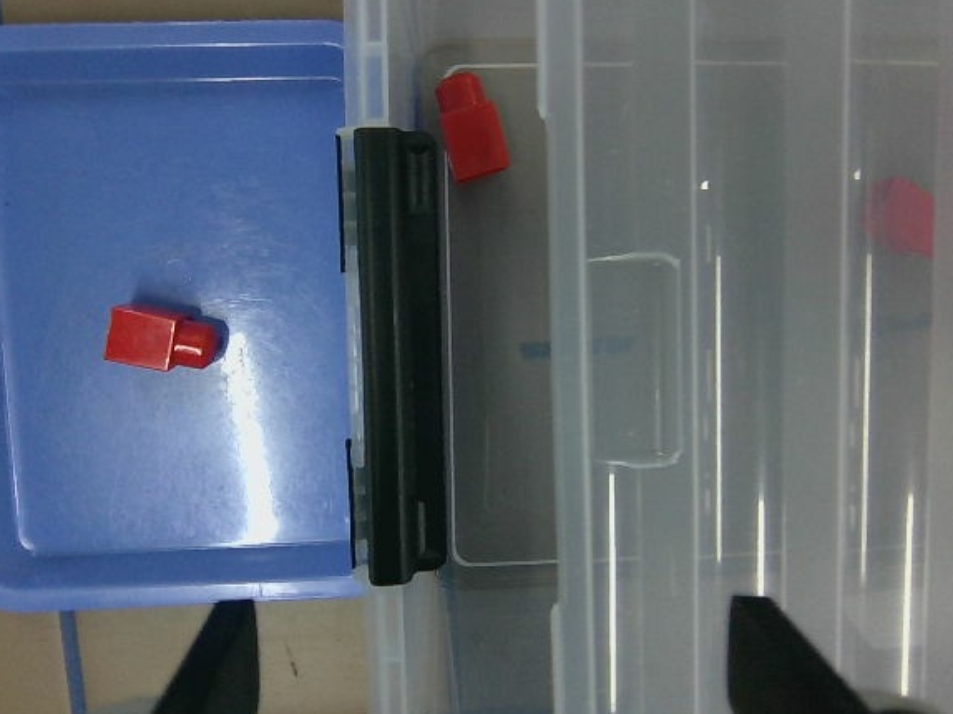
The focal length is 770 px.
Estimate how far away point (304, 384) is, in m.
0.470
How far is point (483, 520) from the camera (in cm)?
48.1
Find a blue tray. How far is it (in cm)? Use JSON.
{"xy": [103, 166], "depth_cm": 45.3}
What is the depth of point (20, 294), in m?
0.459
